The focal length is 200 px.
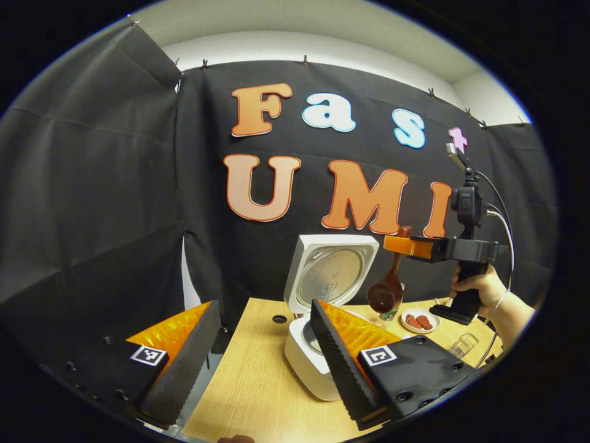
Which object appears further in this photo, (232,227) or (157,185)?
(232,227)

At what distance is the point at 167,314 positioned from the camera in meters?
0.640

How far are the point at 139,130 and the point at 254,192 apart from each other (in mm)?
544

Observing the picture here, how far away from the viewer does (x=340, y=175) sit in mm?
752

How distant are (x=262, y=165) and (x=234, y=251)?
18.09 inches

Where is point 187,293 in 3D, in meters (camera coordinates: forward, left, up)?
(0.860, 0.555, -0.442)

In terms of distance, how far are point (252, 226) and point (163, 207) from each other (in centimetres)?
38.7

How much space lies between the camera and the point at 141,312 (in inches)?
18.44

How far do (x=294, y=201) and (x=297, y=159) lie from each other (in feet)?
0.626

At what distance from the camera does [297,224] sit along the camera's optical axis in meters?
0.797

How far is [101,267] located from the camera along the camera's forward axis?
323 millimetres

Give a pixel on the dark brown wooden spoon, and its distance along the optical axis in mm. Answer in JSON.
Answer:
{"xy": [388, 290], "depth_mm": 334}

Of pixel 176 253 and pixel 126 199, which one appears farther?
pixel 176 253

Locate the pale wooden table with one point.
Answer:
(249,394)

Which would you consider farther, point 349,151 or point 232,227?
point 232,227

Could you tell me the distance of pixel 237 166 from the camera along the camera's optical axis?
0.763 meters

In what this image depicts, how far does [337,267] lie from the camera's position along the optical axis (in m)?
0.456

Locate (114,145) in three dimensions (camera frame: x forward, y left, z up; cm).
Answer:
(35.3, 52.3, 26.8)

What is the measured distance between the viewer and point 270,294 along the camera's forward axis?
2.897 ft
